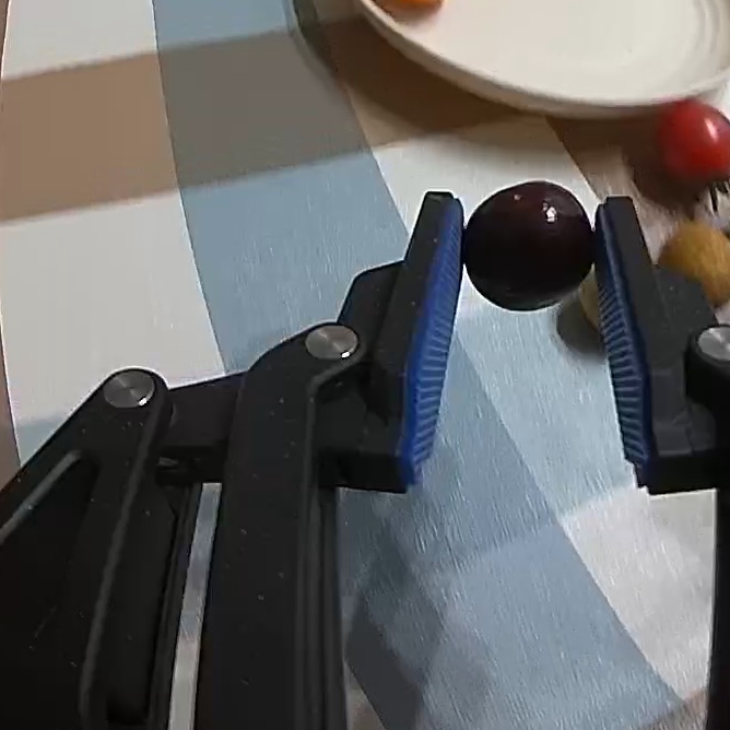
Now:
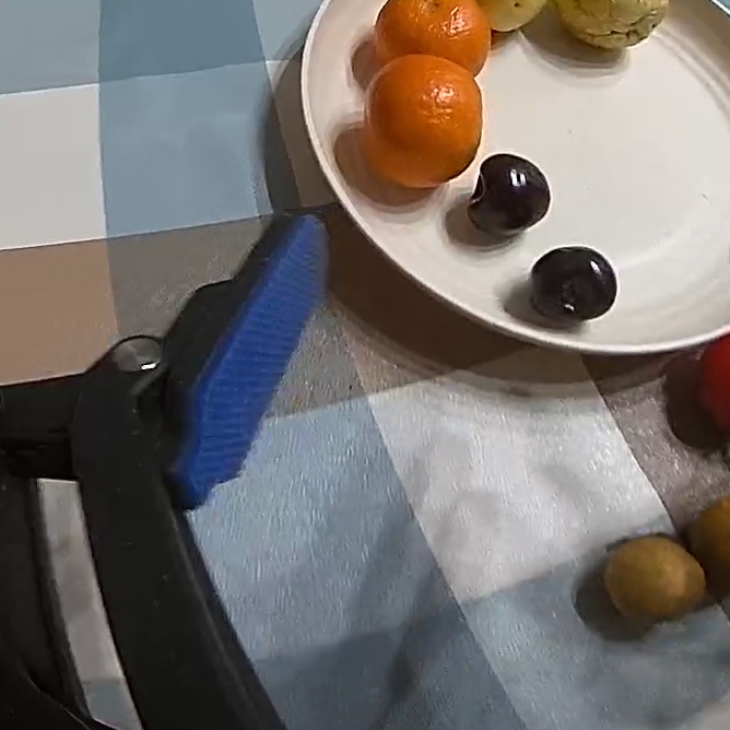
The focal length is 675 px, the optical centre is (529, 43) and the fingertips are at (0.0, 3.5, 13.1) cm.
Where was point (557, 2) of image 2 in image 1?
out of view
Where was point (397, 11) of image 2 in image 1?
out of view
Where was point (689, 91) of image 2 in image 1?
out of view
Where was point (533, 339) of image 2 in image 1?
[513, 103]
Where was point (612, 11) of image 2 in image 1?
out of view
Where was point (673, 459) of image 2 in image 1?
[636, 208]
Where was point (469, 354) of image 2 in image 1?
[457, 121]
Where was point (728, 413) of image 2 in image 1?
[685, 168]
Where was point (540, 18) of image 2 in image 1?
out of view
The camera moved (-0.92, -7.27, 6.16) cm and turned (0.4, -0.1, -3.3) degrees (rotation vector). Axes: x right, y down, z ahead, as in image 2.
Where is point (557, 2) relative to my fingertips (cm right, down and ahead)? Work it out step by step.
Match in image 1: out of view, so can't triangulate
Depth by eye: about 32.1 cm
Right of the camera = (x - centre x) * depth / focal length = (557 - 529) * 32.1 / 675 = 1.3 cm
Down from the camera = (y - centre y) * depth / focal length = (2 - 43) * 32.1 / 675 = -1.9 cm
Offset = (right, down, depth) - fingertips = (1.3, -1.9, 32.1) - (0.0, 3.5, 13.1) = (1.3, -5.4, 19.0) cm
Between the fingers? no
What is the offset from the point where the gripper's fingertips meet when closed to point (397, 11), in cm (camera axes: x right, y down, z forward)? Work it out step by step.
Match in image 1: out of view, so can't triangulate
Depth by eye: about 26.5 cm
Right of the camera = (x - centre x) * depth / focal length = (397 - 529) * 26.5 / 675 = -5.2 cm
Down from the camera = (y - centre y) * depth / focal length = (11 - 43) * 26.5 / 675 = -1.3 cm
Offset = (right, down, depth) - fingertips = (-5.2, -1.3, 26.5) - (0.0, 3.5, 13.1) = (-5.2, -4.8, 13.4) cm
Between the fingers? no
